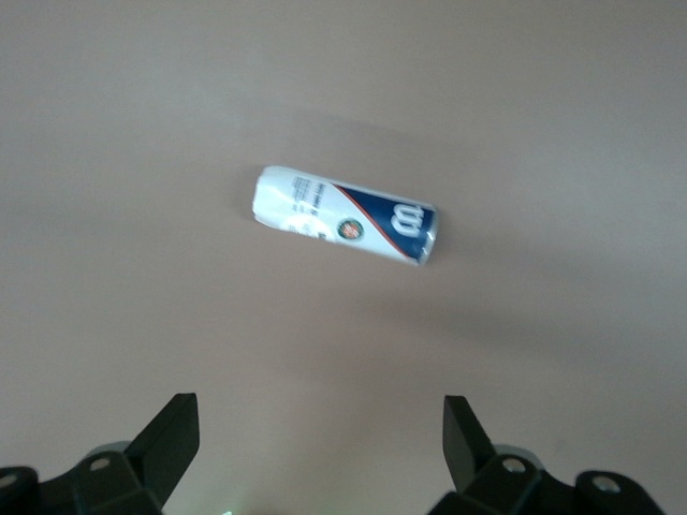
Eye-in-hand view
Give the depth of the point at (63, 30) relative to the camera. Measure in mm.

About 501 mm from the camera.

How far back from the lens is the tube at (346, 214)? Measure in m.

Maybe 0.474 m.

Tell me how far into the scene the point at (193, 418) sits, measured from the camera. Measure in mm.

Depth: 147 mm.

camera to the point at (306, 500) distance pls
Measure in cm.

I'd estimate 63.8 cm.

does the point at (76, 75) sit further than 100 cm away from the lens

No

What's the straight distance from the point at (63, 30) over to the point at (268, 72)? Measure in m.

Best guess: 0.253 m.

